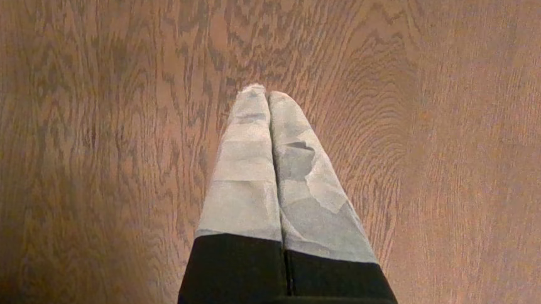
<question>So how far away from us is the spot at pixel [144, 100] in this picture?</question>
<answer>Approx. 520 mm.</answer>
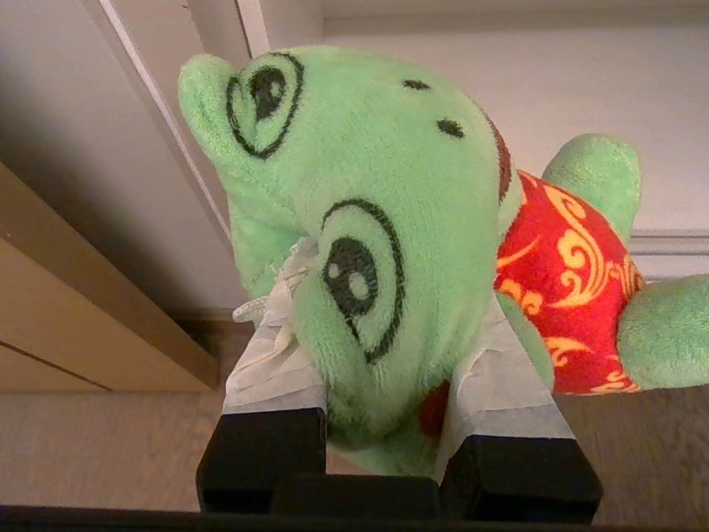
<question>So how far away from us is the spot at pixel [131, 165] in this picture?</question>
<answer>Approx. 390 mm.</answer>
